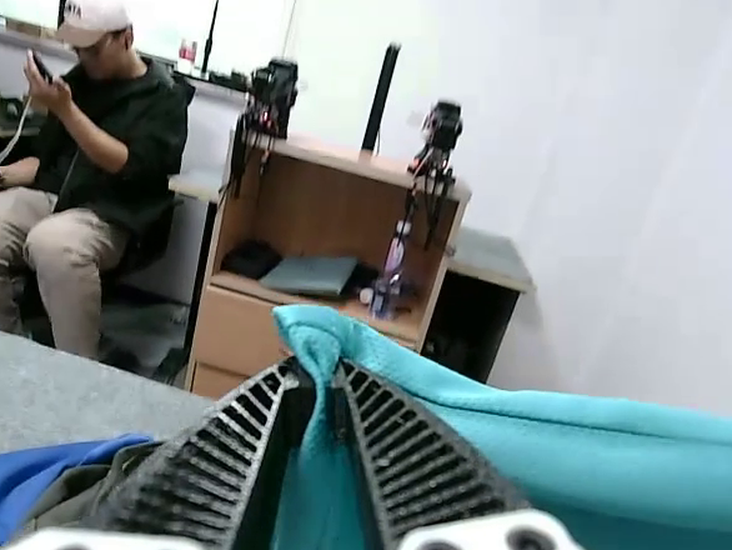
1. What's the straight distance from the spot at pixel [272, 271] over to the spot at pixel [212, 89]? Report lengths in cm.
The spot at pixel [212, 89] lies at a distance from the spot at pixel [272, 271] of about 89.5 centimetres.
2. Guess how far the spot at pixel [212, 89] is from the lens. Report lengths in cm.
The spot at pixel [212, 89] is at a depth of 192.9 centimetres.
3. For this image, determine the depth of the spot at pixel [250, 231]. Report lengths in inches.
Measured from the camera, the spot at pixel [250, 231] is 55.9 inches away.
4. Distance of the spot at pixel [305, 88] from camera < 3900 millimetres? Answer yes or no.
yes
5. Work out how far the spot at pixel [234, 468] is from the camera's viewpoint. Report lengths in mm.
In this image, the depth of the spot at pixel [234, 468] is roughly 92 millimetres.
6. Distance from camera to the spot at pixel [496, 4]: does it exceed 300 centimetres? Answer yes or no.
no
